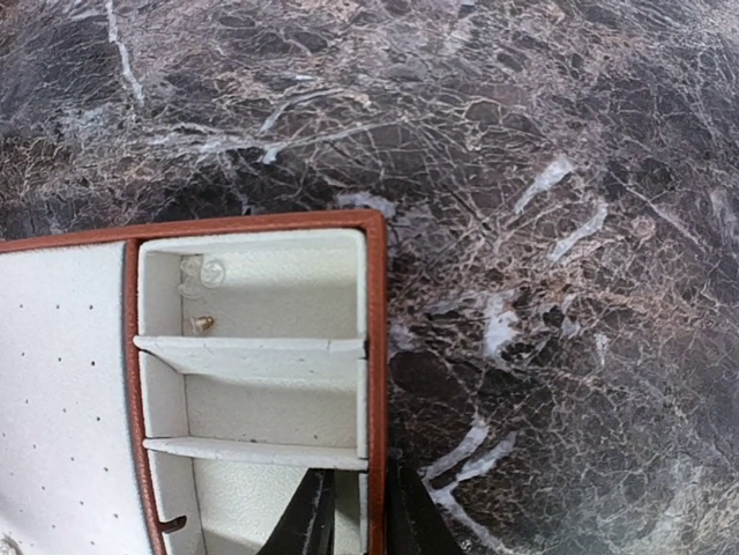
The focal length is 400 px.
what depth is pixel column 54, row 481 at
about 8.2 centimetres
what depth is pixel column 566, row 324 at
about 9.4 centimetres
From where this photo was taken, how far away is pixel column 607, row 356?
about 9.2 centimetres
Report the point-to-point distance between pixel column 54, row 481 and pixel column 539, row 360.
about 14.2 centimetres
What depth would a depth sensor at the camera report for pixel column 355, row 150?
about 10.3 centimetres
what is distance of pixel column 539, row 360 to the camera
about 9.5 centimetres
Pixel column 126, row 113 is how far from the camera?
about 11.2 centimetres
